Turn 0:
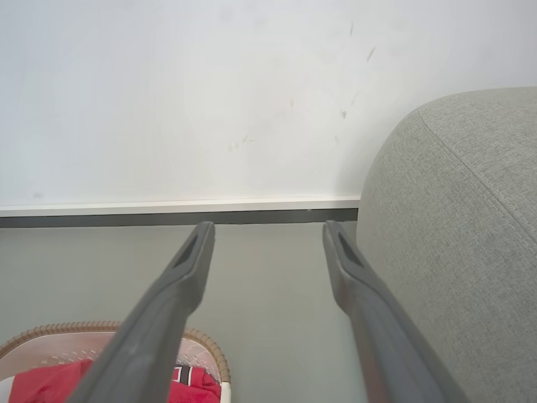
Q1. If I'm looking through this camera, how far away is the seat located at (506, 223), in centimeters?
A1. 17.0 centimeters

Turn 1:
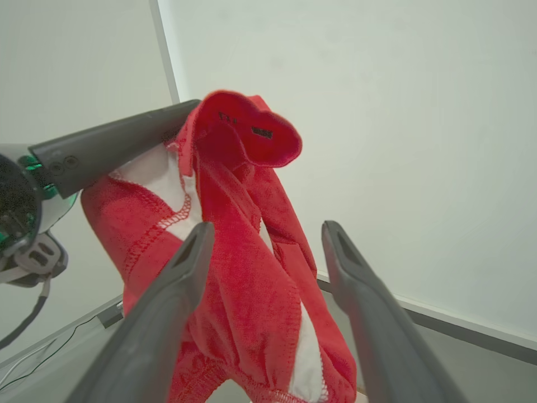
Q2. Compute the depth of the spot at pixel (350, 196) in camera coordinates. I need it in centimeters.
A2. 68.2 centimeters

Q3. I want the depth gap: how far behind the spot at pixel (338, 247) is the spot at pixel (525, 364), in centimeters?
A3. 41.8 centimeters

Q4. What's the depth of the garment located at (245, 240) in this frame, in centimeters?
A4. 13.5 centimeters

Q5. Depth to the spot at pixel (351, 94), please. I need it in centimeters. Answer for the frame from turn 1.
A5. 60.1 centimeters

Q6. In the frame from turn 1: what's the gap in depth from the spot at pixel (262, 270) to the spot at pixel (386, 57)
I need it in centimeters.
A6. 40.3 centimeters

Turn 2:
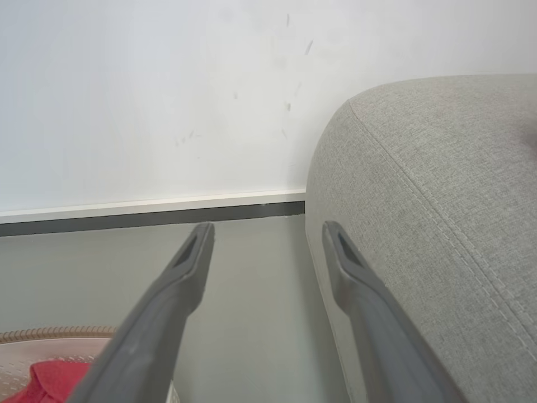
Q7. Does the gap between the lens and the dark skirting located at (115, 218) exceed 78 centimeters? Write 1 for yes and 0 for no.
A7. 0

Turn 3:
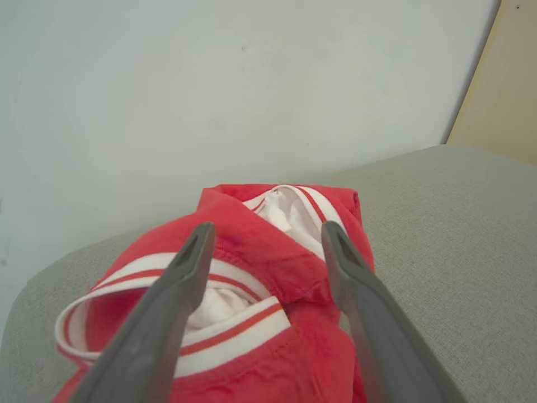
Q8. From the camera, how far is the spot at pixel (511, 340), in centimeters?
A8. 18.7 centimeters

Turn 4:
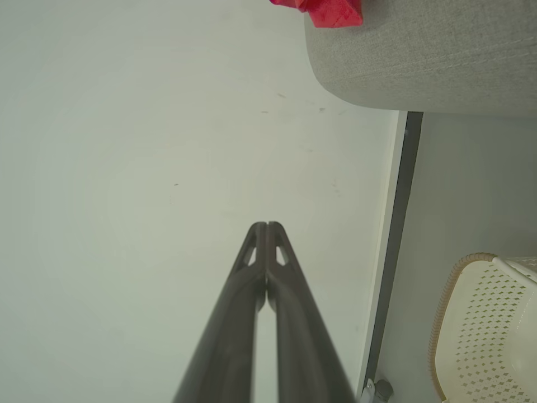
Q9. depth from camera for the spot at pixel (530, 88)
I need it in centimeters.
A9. 15.1 centimeters

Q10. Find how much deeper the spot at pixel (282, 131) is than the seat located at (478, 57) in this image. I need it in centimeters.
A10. 45.7 centimeters

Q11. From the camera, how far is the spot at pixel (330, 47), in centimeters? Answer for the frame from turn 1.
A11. 59.8 centimeters

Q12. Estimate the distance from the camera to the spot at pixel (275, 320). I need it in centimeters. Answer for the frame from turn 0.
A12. 45.3 centimeters

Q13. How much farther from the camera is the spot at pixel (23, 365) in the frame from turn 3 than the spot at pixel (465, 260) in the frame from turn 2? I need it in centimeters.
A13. 5.0 centimeters

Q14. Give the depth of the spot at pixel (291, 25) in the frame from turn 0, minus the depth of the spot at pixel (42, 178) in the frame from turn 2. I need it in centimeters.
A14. -13.9 centimeters

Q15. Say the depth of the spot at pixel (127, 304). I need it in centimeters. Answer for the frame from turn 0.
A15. 50.3 centimeters

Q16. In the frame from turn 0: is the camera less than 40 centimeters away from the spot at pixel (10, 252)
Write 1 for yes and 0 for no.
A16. 0

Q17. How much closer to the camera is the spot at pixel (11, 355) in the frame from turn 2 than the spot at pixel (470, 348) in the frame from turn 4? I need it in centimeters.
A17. 14.4 centimeters

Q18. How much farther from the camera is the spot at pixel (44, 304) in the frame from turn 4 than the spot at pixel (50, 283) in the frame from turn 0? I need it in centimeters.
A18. 14.2 centimeters

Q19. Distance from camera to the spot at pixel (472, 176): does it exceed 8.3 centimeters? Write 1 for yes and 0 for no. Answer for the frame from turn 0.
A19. 1

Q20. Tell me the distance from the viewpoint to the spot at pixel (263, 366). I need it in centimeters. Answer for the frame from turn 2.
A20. 38.5 centimeters

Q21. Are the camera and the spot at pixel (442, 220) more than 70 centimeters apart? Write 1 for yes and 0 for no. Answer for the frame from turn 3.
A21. 0

